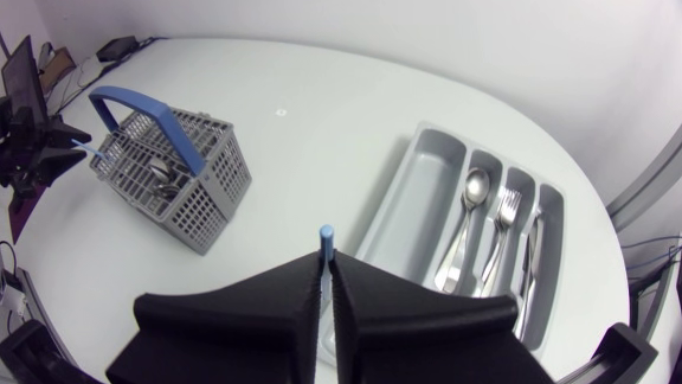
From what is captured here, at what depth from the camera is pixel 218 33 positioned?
0.694 meters

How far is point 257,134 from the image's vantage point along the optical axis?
459 millimetres

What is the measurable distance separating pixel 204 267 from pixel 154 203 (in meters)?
0.123

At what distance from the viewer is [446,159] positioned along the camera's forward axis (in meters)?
0.417

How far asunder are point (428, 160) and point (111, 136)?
0.512 metres

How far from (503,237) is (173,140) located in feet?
1.452

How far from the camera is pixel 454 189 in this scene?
349mm

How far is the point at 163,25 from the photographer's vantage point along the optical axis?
70.9 centimetres

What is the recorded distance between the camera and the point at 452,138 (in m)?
0.384

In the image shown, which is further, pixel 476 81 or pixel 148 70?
pixel 148 70

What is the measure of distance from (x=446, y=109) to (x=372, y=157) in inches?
8.30

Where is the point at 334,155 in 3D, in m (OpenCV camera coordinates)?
(-0.010, -0.058, 0.433)

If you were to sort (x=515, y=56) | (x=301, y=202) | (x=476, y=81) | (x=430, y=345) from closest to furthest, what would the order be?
1. (x=430, y=345)
2. (x=301, y=202)
3. (x=515, y=56)
4. (x=476, y=81)

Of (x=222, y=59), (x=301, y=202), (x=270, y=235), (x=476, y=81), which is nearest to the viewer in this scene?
(x=270, y=235)

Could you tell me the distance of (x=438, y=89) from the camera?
53.7 centimetres

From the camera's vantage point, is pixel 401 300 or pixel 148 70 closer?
pixel 401 300

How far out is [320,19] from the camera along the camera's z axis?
572 millimetres

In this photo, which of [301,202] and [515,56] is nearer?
[301,202]

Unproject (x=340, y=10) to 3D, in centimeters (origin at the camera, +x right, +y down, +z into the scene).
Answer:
(0.3, -42.9, 53.3)

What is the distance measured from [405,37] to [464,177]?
388mm

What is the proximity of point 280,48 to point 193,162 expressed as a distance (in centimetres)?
51.6

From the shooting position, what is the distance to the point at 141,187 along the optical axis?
0.256m

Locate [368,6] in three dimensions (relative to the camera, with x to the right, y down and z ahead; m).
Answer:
(0.067, -0.418, 0.503)
